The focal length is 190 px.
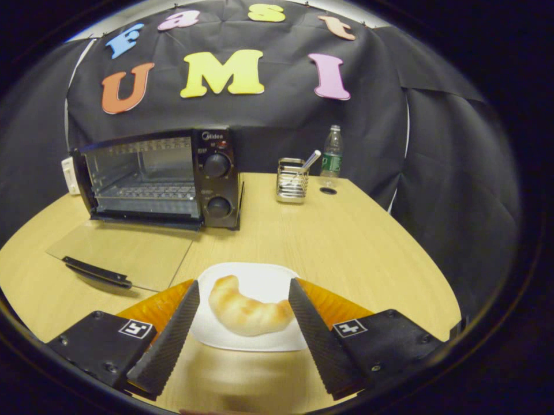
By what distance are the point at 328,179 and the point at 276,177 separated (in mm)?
178

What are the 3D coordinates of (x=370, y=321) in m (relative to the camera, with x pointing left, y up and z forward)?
(-0.055, -0.068, 0.071)

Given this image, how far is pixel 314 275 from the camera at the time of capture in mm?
246

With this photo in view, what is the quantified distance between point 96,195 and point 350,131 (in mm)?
890

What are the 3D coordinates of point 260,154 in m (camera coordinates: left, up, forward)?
(0.060, 0.243, 0.717)

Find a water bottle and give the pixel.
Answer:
(331, 153)

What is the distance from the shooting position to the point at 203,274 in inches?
8.24

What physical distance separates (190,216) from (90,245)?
224mm

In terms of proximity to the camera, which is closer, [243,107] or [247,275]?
[247,275]

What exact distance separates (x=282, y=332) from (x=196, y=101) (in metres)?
0.837

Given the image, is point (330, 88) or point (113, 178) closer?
point (113, 178)

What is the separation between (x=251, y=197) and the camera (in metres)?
0.470

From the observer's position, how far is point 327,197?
1.669 feet

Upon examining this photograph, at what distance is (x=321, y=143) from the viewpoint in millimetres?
717

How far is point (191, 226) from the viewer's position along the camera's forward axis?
0.939 feet

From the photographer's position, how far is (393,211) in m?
0.861

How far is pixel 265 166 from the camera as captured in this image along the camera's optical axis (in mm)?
742

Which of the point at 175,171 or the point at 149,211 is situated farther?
the point at 175,171

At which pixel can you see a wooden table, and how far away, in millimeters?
(333, 242), 324 millimeters

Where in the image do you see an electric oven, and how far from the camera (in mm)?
[161,176], 413 mm
